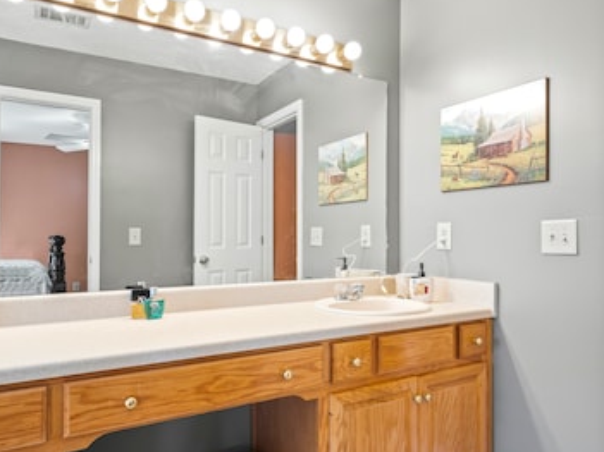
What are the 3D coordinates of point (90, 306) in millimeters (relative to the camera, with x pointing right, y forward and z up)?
(-744, 1652, -284)

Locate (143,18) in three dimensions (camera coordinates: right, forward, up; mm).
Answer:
(-598, 1792, 783)

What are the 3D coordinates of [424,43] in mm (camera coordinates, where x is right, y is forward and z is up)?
(593, 2366, 890)

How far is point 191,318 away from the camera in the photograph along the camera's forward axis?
1.69 m

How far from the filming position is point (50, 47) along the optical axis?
1638 mm

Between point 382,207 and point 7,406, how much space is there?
1.79 metres

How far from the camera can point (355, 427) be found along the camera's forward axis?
5.36 ft

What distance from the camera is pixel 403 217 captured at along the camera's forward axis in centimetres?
246

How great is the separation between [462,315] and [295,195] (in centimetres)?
87

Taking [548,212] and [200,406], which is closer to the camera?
[200,406]

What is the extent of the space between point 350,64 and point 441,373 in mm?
1464

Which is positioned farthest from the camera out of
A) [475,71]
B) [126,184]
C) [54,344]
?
[475,71]

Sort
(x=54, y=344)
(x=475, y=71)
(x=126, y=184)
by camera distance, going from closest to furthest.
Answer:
1. (x=54, y=344)
2. (x=126, y=184)
3. (x=475, y=71)

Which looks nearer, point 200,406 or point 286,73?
point 200,406

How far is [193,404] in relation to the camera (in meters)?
1.32

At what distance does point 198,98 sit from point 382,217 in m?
1.06

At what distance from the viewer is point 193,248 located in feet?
6.15

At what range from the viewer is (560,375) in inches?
71.0

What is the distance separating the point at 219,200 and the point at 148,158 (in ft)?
1.05

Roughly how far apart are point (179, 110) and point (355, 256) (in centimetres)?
105

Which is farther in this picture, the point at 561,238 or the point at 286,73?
the point at 286,73

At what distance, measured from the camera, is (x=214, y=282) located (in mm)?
1915

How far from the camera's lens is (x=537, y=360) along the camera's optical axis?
1877 millimetres
